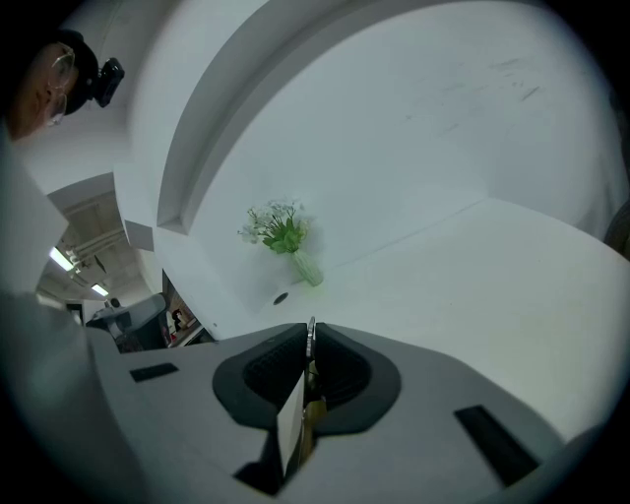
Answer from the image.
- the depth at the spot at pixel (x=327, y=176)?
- 384 mm.
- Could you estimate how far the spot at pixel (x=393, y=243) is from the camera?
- 388 mm.
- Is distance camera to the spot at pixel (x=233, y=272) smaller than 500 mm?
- No.
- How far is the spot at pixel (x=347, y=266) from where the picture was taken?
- 453 mm.
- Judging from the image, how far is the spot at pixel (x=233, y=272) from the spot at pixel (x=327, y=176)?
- 685 mm.
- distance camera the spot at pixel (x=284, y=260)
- 569 mm.
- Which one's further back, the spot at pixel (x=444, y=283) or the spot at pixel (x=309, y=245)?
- The spot at pixel (x=309, y=245).
